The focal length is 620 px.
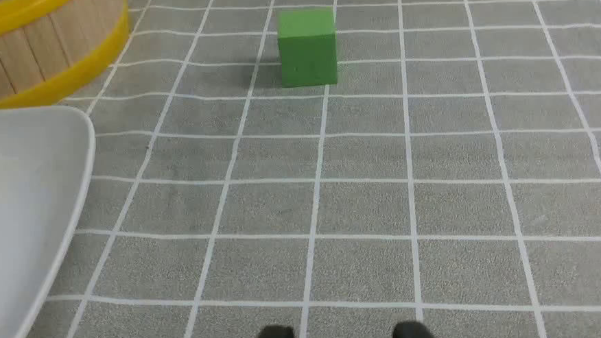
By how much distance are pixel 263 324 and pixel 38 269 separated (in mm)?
105

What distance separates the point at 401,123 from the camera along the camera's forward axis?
357mm

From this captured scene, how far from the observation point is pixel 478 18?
1.455ft

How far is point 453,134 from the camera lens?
0.34m

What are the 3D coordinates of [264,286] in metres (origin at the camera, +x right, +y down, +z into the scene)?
(-0.016, 0.052, 0.273)

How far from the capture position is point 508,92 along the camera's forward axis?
372mm

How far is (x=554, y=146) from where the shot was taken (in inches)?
13.04

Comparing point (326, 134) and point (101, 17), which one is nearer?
point (326, 134)

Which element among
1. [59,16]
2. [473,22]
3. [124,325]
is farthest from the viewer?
[473,22]

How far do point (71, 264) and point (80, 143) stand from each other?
67 mm

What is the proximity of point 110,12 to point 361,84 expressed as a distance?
17.6 cm

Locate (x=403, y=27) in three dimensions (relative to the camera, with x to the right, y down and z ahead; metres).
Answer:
(0.072, -0.098, 0.441)

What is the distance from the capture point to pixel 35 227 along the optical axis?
0.30 meters

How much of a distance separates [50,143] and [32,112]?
0.85 inches

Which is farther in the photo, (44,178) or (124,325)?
(44,178)

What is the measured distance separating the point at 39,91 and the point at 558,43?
1.081 ft

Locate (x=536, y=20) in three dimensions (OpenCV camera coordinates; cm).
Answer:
(16.3, -10.2, 43.4)

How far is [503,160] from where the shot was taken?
32.5 cm

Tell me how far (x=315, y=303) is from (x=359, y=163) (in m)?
0.10

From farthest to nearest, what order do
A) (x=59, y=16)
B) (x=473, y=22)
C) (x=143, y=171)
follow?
(x=473, y=22), (x=59, y=16), (x=143, y=171)

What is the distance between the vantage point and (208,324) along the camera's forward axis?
259 millimetres

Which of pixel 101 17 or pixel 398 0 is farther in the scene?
pixel 398 0

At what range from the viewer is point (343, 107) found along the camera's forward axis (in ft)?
1.22
